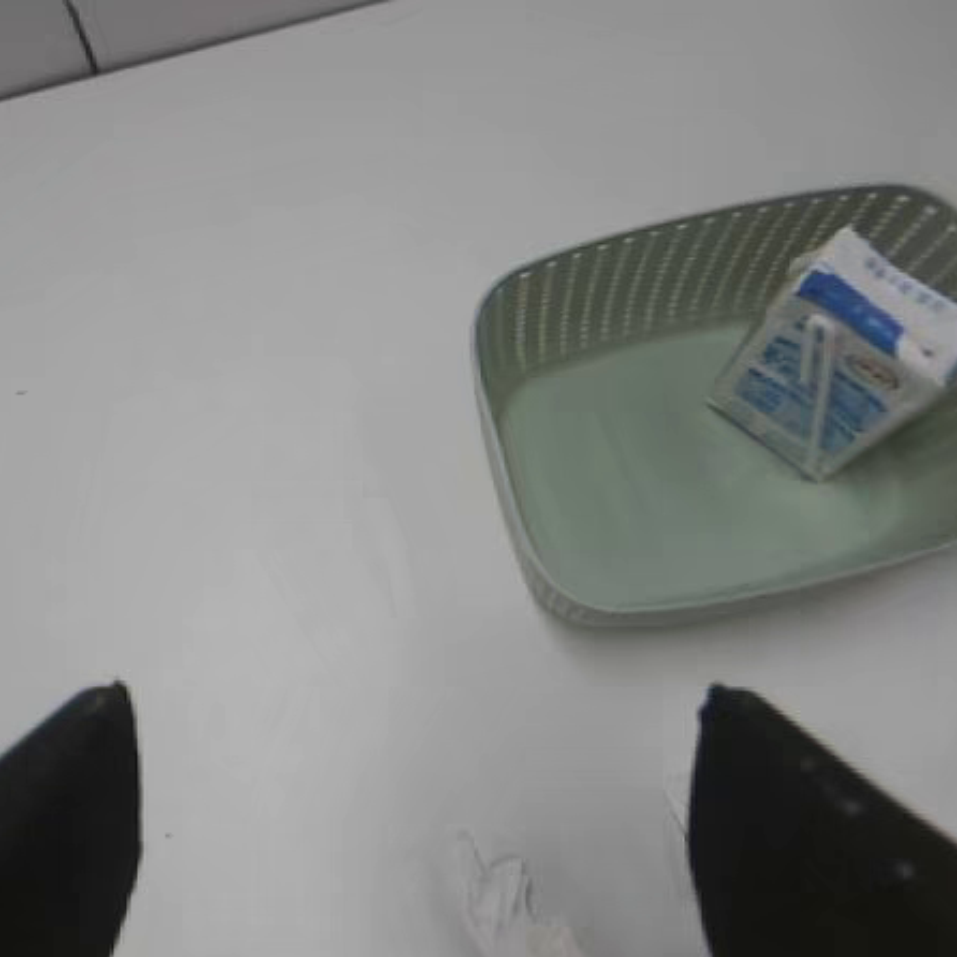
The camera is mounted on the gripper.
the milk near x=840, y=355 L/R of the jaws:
Right
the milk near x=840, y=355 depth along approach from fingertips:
0.30m
